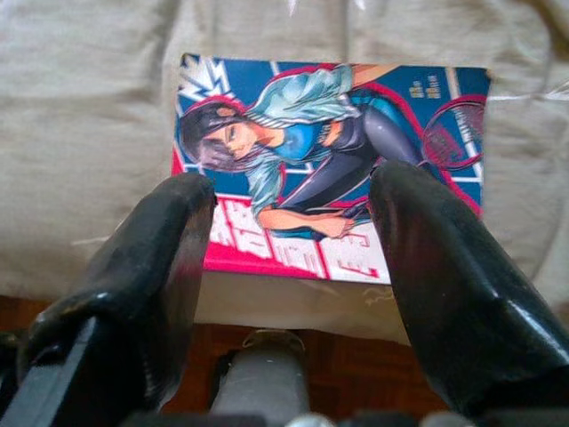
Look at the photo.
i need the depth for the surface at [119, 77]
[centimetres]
25.4 cm
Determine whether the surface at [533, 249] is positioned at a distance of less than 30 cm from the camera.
yes
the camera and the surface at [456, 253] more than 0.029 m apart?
yes
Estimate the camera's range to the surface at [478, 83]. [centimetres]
23.0 cm
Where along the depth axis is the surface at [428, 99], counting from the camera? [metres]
0.232 m
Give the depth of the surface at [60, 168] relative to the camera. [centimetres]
25.4 cm
